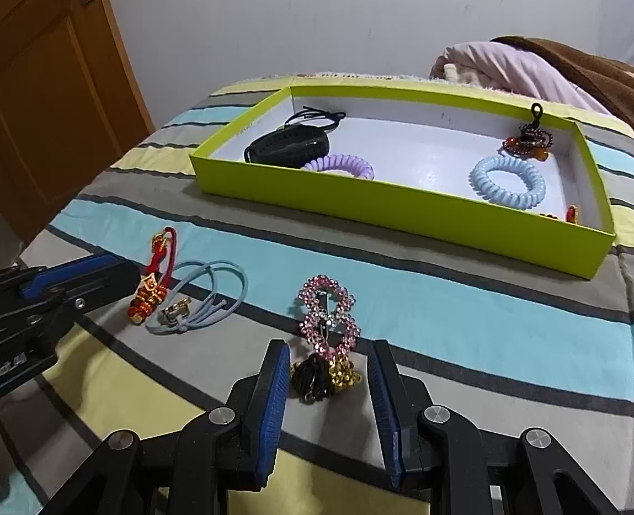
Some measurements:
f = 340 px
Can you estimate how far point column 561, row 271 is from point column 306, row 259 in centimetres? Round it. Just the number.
14
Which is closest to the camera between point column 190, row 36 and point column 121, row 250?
point column 121, row 250
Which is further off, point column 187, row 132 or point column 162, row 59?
point column 162, row 59
